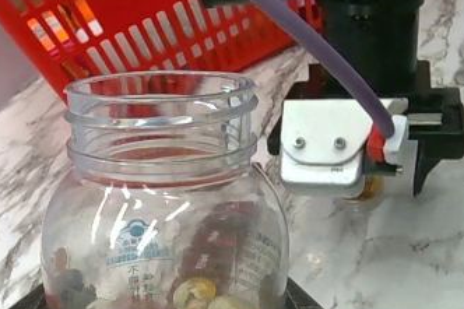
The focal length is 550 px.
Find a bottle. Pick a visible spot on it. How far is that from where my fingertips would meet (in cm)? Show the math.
Where the fingertips would meet: pixel (174, 288), depth ≈ 14.9 cm
Bottle: pixel (164, 230), depth ≈ 9.3 cm
Forward = object depth − fingertip depth = 9.3 − 14.9 = -5.6 cm
Right of the fingertips ≈ 0.1 cm
Down from the fingertips ≈ -1.7 cm
Distance = √(forward² + right² + down²) = √((-5.6)² + 0.1² + (-1.7)²) = 5.9 cm
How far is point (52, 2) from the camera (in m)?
0.47
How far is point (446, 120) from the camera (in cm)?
30.3
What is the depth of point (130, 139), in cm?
8.7
